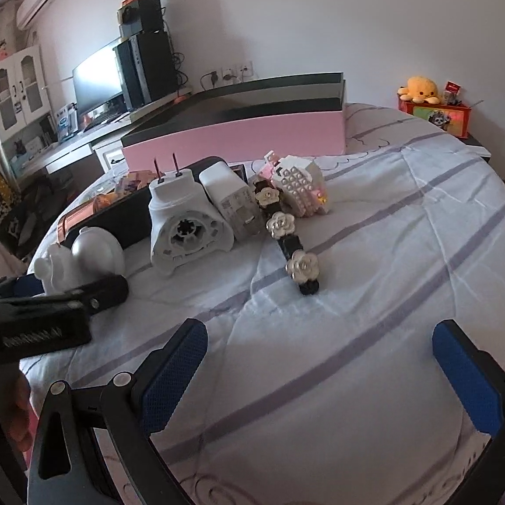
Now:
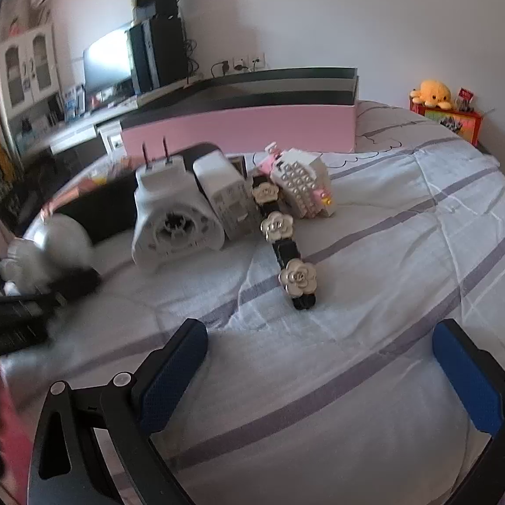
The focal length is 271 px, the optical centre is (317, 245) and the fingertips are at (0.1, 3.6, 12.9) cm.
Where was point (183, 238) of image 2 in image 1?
[195, 242]
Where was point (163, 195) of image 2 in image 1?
[176, 204]
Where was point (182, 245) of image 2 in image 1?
[194, 248]
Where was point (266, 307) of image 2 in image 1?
[276, 293]
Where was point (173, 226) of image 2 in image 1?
[185, 232]
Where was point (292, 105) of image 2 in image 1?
[283, 114]
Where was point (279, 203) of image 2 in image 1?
[280, 205]
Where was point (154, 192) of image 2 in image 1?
[167, 202]
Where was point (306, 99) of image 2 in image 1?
[295, 107]
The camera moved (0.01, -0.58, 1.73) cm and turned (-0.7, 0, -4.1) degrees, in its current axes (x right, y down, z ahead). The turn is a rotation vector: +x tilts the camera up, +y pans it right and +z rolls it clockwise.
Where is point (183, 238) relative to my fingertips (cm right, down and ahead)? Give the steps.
In image 1: (195, 242)
Lens distortion: too large to triangulate
Depth by eye ≈ 13.6 cm
Right of the camera ≈ -7.4 cm
Down from the camera ≈ -0.4 cm
Offset = (right, down, depth) - fingertips = (-7.4, -0.4, 13.6) - (0.1, 3.6, 12.9) = (-7.5, -4.0, 0.7) cm
Between the fingers? no
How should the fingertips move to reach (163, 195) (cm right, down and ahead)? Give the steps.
In image 1: (176, 204)
Lens distortion: too large to triangulate
Depth by eye ≈ 11.8 cm
Right of the camera ≈ -7.7 cm
Down from the camera ≈ -2.5 cm
Offset = (right, down, depth) - fingertips = (-7.7, -2.5, 11.8) - (0.1, 3.6, 12.9) = (-7.8, -6.1, -1.1) cm
Between the fingers? no
